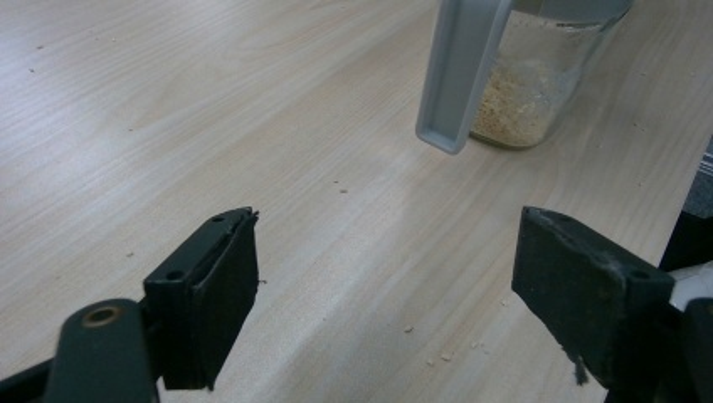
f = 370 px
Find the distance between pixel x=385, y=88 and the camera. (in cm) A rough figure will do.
Roughly 22cm from the viewpoint.

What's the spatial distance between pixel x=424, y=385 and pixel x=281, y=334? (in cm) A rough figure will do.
5cm

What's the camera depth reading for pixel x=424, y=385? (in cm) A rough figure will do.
About 13cm from the camera.

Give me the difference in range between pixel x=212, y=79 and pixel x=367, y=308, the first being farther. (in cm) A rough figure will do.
Roughly 8cm farther from the camera.

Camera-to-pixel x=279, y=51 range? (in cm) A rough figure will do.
24cm.

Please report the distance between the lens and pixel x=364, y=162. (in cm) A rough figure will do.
Pixel x=364, y=162 sits about 19cm away.

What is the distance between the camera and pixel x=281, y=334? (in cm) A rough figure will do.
Roughly 14cm from the viewpoint.

